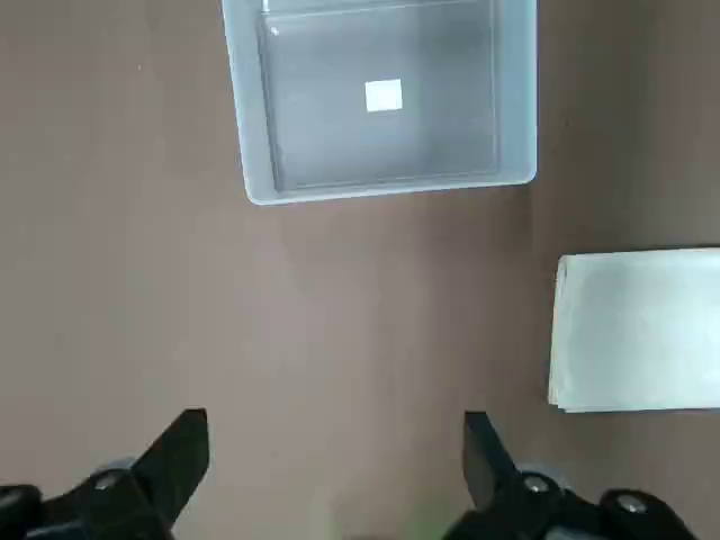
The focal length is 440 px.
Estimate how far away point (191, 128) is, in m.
0.567
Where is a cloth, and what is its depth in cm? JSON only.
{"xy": [641, 325], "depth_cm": 59.5}
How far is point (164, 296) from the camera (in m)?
0.610
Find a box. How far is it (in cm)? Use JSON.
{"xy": [383, 100], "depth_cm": 55.9}
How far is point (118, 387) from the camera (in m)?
0.636
